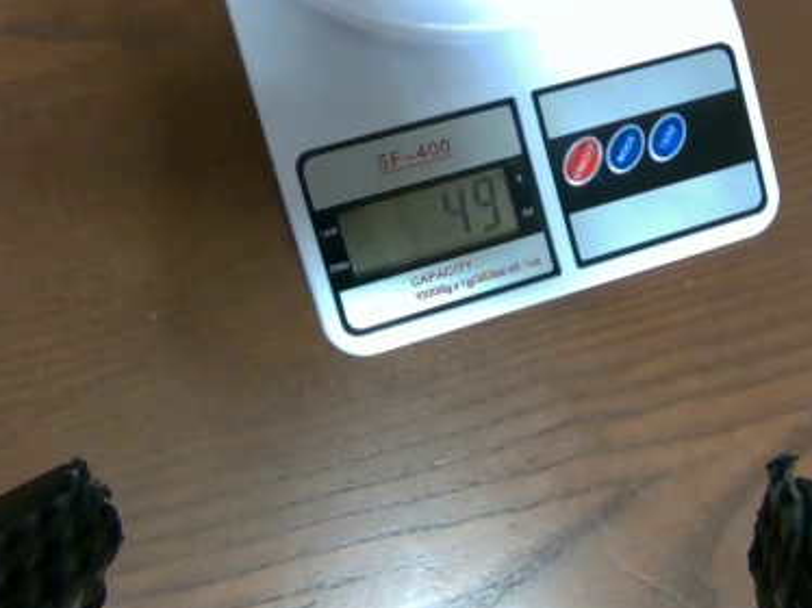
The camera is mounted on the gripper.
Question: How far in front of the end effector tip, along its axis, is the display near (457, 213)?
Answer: ~12 cm

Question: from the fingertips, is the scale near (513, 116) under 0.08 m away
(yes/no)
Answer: no

